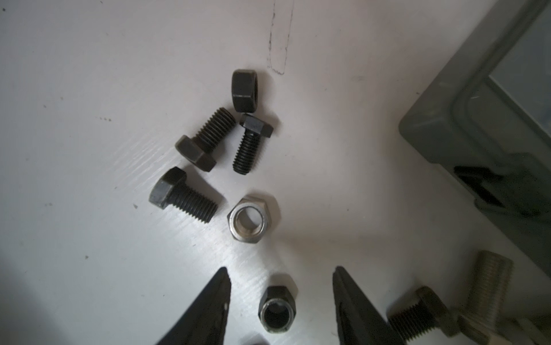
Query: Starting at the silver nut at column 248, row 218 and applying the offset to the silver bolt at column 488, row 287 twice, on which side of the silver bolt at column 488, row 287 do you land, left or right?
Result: right
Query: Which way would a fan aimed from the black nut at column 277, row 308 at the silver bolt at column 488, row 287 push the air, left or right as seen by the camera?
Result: right
